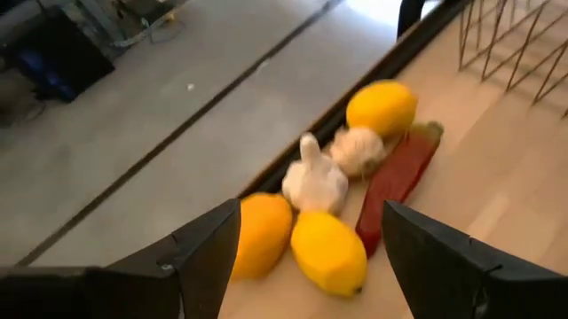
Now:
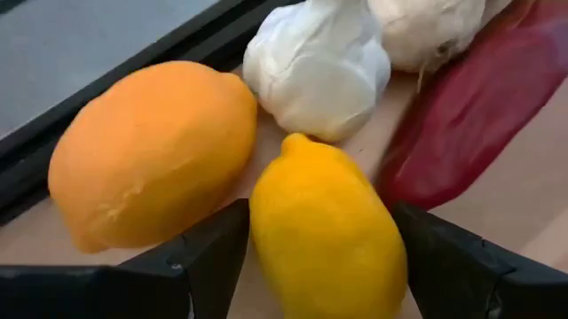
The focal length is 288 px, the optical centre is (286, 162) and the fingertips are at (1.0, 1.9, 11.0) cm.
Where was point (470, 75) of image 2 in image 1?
[383, 173]
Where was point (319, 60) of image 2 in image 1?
[310, 183]
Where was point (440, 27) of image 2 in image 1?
[361, 157]
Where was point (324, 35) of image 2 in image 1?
[309, 173]
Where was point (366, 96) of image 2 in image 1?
[333, 192]
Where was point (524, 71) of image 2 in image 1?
[408, 167]
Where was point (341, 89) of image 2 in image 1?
[322, 192]
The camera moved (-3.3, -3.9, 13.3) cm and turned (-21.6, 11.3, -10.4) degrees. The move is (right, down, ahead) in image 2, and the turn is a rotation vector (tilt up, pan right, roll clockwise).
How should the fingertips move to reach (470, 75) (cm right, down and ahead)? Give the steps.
Match in image 1: (383, 173)
Lens distortion: small
Without the rotation = (383, 173) rotated by (21.6, -11.3, 10.4) degrees = (332, 76)
Disparity in x = 332 - 470 = -138 px
Pixels from centre = 332 - 286 = 46 px
Depth = (focal length * move right - pixels from centre * move ahead) / disparity = (288 * (-3.3) - 46 * 13.3) / (-138) = (-950.4 - 611.8) / (-138) = -1562.2 / (-138) = 11.3 cm
Right of the camera = (x - centre x) * depth / focal length = (470 - 286) * 11.3 / 288 = 7.2 cm
Down from the camera = (y - centre y) * depth / focal length = (75 - 162) * 11.3 / 288 = -3.4 cm
Offset = (right, down, depth) - fingertips = (7.2, -3.4, 11.3) - (1.0, 1.9, 11.0) = (6.2, -5.3, 0.3) cm
Would closing now pinch that exact spot? no
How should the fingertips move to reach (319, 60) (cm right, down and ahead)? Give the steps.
Match in image 1: (310, 183)
Lens distortion: small
Without the rotation = (310, 183) rotated by (21.6, -11.3, 10.4) degrees = (258, 71)
Disparity in x = 258 - 319 = -61 px
Pixels from centre = 258 - 286 = -28 px
Depth = (focal length * move right - pixels from centre * move ahead) / disparity = (288 * (-3.3) - (-28) * 13.3) / (-61) = (-950.4 - (-372.4)) / (-61) = -578 / (-61) = 9.5 cm
Right of the camera = (x - centre x) * depth / focal length = (319 - 286) * 9.5 / 288 = 1.1 cm
Down from the camera = (y - centre y) * depth / focal length = (60 - 162) * 9.5 / 288 = -3.4 cm
Offset = (right, down, depth) - fingertips = (1.1, -3.4, 9.5) - (1.0, 1.9, 11.0) = (0.1, -5.3, -1.5) cm
Would closing now pinch that exact spot? no
